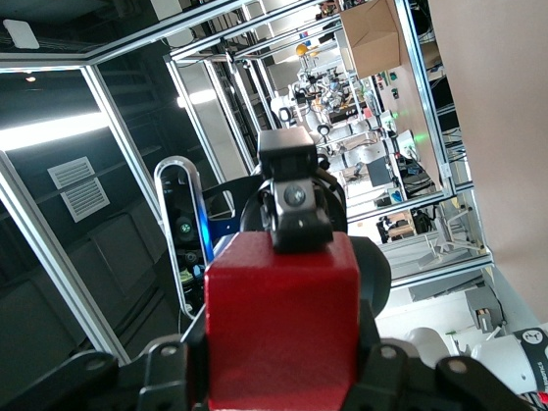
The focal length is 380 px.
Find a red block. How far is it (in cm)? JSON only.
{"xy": [284, 330], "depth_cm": 12.3}
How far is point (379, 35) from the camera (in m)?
1.96
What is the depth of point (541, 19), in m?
0.61
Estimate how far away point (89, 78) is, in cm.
127.1
